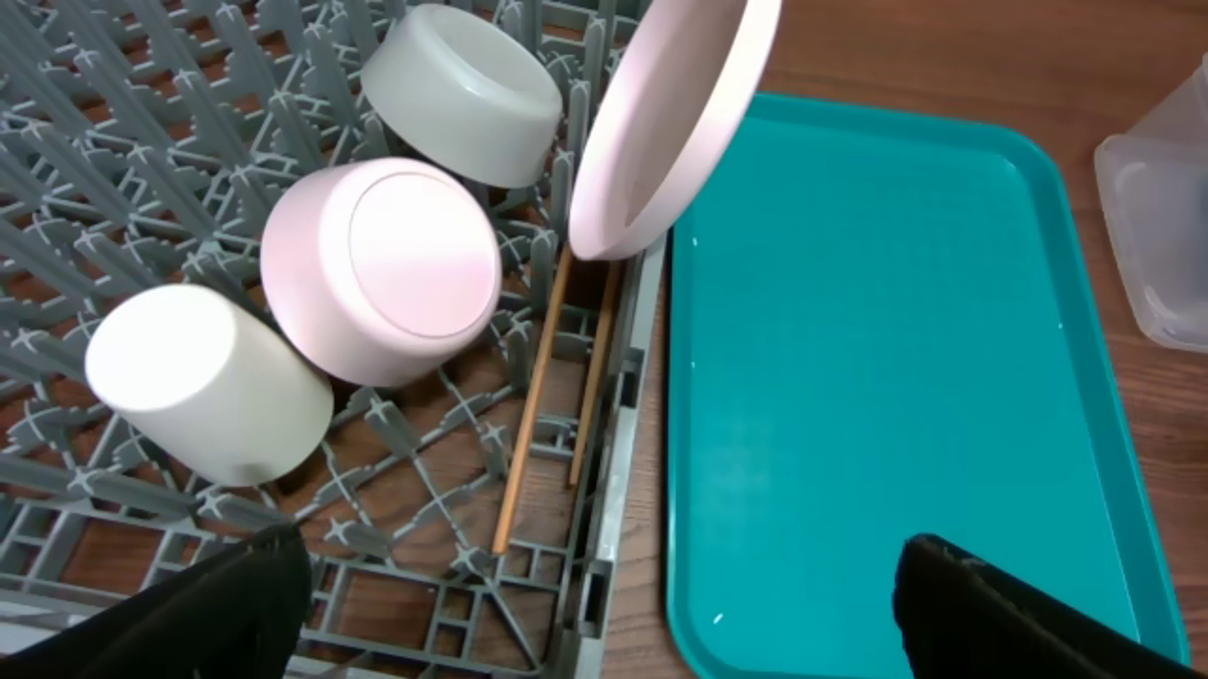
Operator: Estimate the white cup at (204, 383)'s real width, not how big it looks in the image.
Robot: 6.5 cm
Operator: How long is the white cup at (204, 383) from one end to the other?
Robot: 10.3 cm
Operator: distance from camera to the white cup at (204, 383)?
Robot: 23.9 cm
